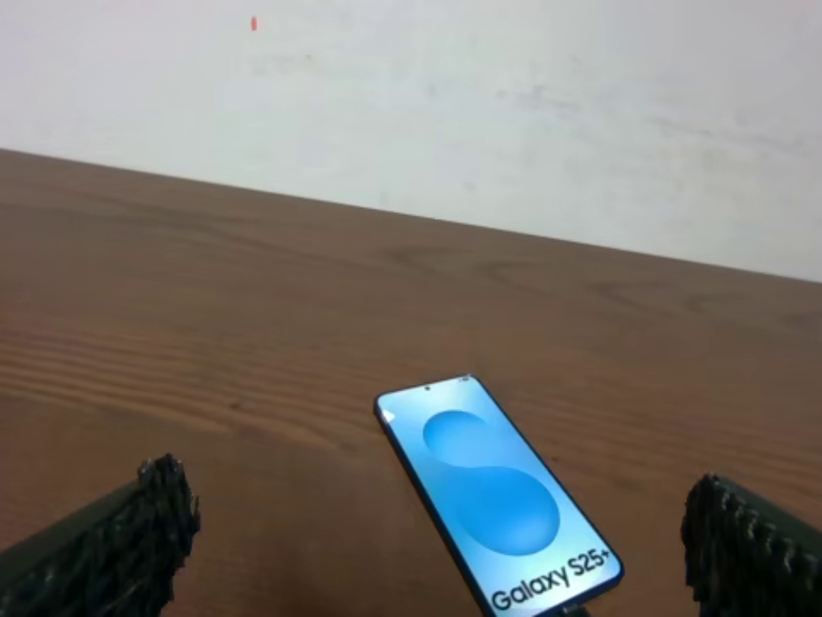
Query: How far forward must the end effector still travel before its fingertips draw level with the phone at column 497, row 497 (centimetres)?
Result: Approximately 15.0 centimetres.
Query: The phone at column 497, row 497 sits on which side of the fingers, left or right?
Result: Looks like right.
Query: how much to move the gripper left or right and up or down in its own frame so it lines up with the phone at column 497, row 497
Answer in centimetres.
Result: Move 3.1 centimetres to the right and 14.7 centimetres down.
